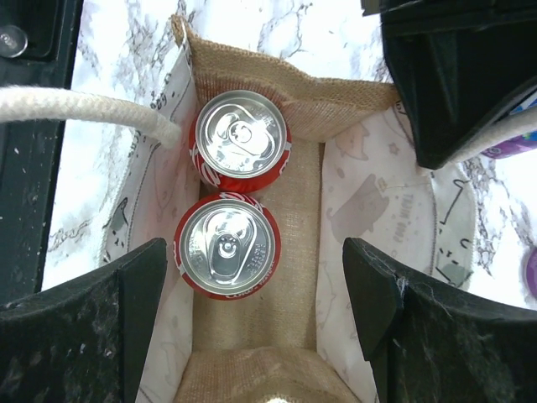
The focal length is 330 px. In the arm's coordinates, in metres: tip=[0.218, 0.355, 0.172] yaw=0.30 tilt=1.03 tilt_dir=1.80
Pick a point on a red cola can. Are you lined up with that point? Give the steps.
Red cola can: at (226, 241)
Going straight down, the gripper lands at: (248, 245)
Offset right in the picture ≈ -0.012 m
Offset up in the picture ≈ 0.002 m
Picture right, in the arm's axes = (cos(yaw), sin(yaw)) = (cos(0.30), sin(0.30)) = (0.955, 0.296)
Picture up, in the arm's axes = (-sin(yaw), cos(yaw)) = (-0.296, 0.955)
Move = offset right × picture right + offset up × picture up = -0.012 × (0.955, 0.296) + 0.002 × (-0.296, 0.955) = (-0.012, -0.002) m
New position = tip + move = (0.218, 0.355) + (-0.012, -0.002) = (0.206, 0.353) m
Distance to move = √((-0.012)² + (-0.002)²) = 0.012 m
Lined up (within 0.02 m)? 0.012 < 0.02, so yes
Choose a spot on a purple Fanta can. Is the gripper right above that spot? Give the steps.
Purple Fanta can: at (523, 143)
Going straight down, the gripper lands at: (248, 245)
Offset right in the picture ≈ 0.246 m
Offset up in the picture ≈ 0.087 m
Picture right, in the arm's axes = (cos(yaw), sin(yaw)) = (cos(0.30), sin(0.30)) = (0.955, 0.296)
Picture up, in the arm's axes = (-sin(yaw), cos(yaw)) = (-0.296, 0.955)
Move = offset right × picture right + offset up × picture up = 0.246 × (0.955, 0.296) + 0.087 × (-0.296, 0.955) = (0.209, 0.156) m
New position = tip + move = (0.218, 0.355) + (0.209, 0.156) = (0.427, 0.511) m
Distance to move = √(0.209² + 0.156²) = 0.261 m
Lined up (within 0.02 m)? 0.261 ≥ 0.02, so no
